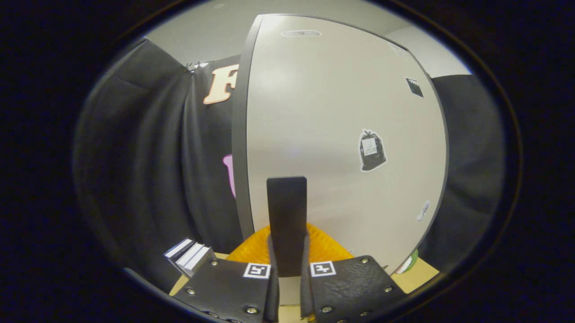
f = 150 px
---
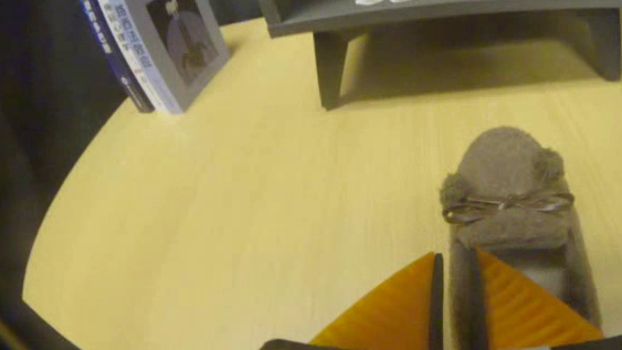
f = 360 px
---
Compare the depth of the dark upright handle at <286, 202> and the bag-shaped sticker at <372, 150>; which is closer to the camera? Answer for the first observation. dark upright handle
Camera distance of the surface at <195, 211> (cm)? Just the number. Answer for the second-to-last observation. 72.4
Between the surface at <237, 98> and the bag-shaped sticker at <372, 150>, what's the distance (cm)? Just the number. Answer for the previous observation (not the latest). 16.2
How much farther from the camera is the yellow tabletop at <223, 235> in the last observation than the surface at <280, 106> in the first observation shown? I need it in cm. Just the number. 18.2
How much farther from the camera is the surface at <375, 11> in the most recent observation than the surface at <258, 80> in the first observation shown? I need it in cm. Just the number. 13.3
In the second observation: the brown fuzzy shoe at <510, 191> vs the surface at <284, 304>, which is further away surface at <284, 304>
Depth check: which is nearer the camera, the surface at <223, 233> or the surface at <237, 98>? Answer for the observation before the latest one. surface at <237, 98>
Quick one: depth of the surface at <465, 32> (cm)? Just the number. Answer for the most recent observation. 43.2
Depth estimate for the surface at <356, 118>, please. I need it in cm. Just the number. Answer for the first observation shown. 13.8
